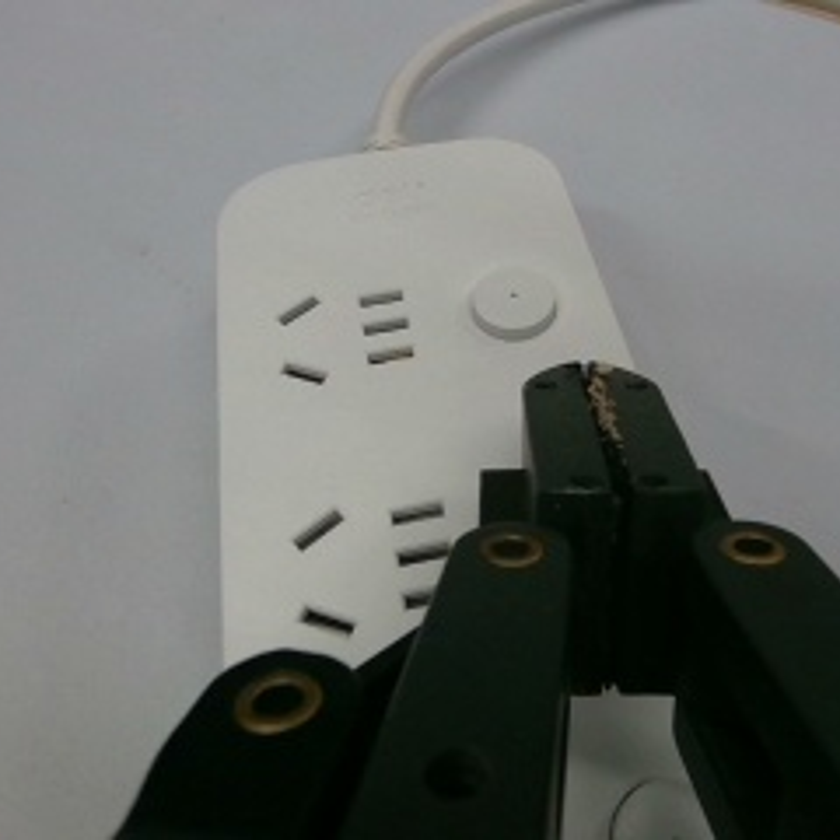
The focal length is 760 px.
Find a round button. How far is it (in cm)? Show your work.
Pixel: (516, 299)
Edges: (473, 313), (555, 293)
Apparent size = √((555 - 473)² + (313 - 293)²) = 84 px
Actual size ≈ 1.5 cm
Distance = focal length × actual size / apparent size = 760 × 1.5 / 84 = 13.6 cm
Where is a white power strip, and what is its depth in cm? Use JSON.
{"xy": [411, 288], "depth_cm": 13.4}
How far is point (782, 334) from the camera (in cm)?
17.0
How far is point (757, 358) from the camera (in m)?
0.166
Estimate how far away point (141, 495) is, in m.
0.147
